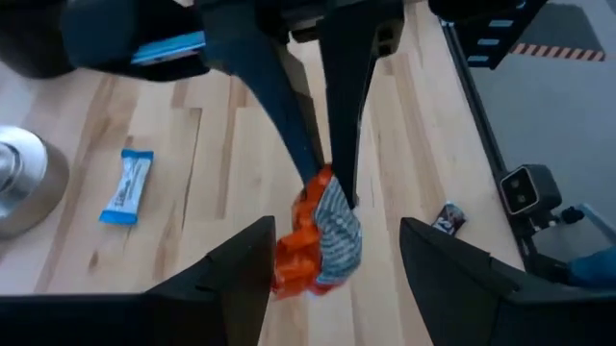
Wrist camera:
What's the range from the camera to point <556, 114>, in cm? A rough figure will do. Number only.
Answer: 152
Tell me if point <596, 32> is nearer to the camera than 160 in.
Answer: Yes.
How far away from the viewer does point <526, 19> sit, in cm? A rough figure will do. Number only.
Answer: 62
